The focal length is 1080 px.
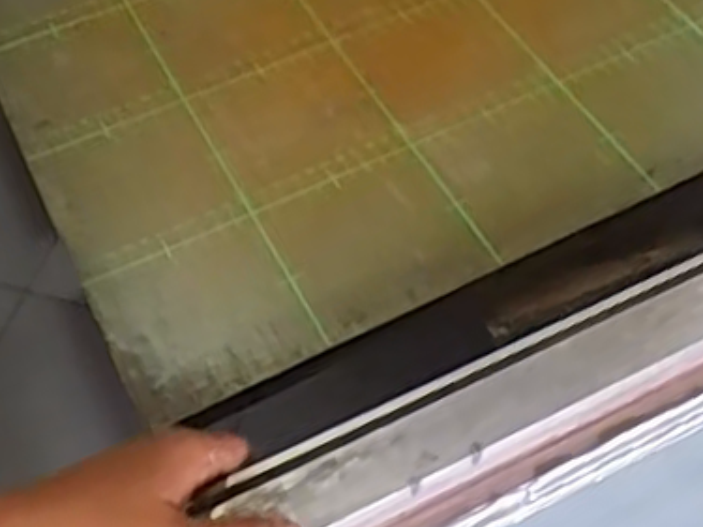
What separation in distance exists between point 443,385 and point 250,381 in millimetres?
101

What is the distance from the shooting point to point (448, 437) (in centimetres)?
47.9

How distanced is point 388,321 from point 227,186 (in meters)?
0.122

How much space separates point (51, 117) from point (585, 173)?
1.038 feet

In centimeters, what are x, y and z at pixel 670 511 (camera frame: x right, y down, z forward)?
(14.0, 10.8, 48.4)

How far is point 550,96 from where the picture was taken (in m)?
0.644

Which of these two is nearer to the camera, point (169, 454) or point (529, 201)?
point (169, 454)

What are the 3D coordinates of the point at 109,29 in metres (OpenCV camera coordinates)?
(-0.157, -0.152, 0.692)

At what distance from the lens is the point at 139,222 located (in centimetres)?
59.2

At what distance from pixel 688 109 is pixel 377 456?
29.9 cm

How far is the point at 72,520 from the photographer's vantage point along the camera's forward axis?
41.5 centimetres

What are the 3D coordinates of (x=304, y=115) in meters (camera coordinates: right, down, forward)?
(-0.028, -0.089, 0.640)

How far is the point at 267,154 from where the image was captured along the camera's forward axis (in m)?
0.618

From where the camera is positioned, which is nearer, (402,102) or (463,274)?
(463,274)

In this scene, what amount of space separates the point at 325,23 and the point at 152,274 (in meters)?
0.206

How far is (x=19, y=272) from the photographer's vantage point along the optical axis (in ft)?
5.551

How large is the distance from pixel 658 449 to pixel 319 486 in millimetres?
157

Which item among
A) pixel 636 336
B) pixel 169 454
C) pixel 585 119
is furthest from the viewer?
pixel 585 119

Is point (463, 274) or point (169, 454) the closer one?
point (169, 454)

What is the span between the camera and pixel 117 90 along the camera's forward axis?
64.9cm

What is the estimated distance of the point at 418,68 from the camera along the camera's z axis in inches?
25.95

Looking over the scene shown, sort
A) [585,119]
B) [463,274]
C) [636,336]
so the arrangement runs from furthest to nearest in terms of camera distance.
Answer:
1. [585,119]
2. [463,274]
3. [636,336]

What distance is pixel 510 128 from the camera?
630 millimetres
